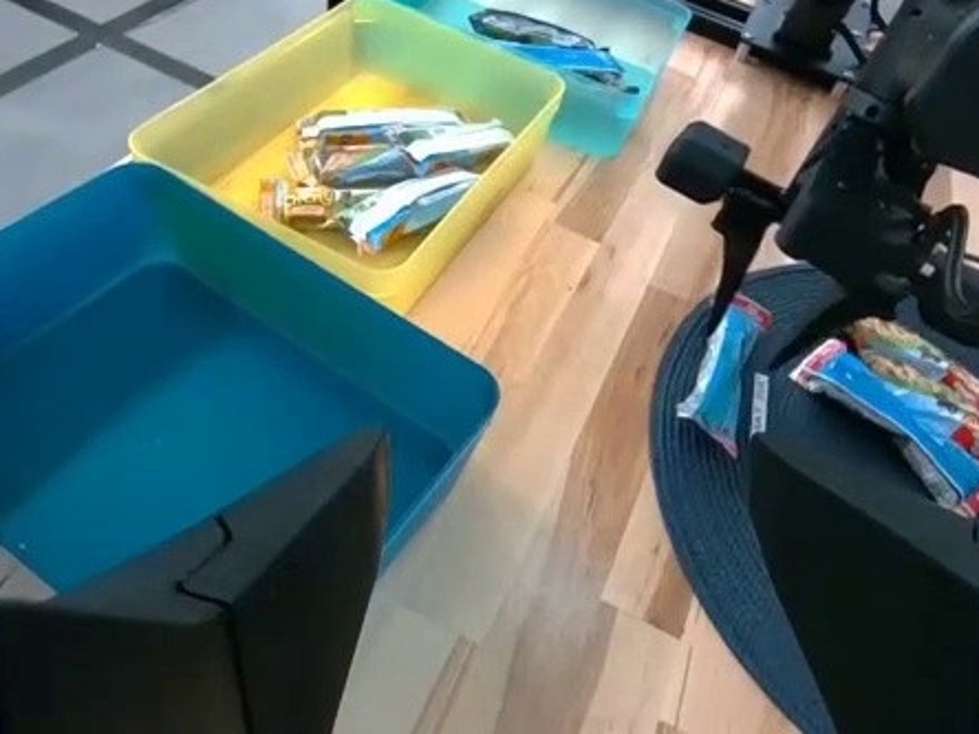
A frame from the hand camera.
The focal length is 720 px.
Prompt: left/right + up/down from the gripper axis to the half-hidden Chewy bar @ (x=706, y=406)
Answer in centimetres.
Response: right 10 / down 12

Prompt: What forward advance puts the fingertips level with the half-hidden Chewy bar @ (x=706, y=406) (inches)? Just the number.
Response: 11

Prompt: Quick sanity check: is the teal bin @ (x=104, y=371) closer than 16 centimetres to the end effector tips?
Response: no

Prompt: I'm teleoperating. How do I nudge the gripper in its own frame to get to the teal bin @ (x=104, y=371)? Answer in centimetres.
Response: left 24 / down 9 / forward 26

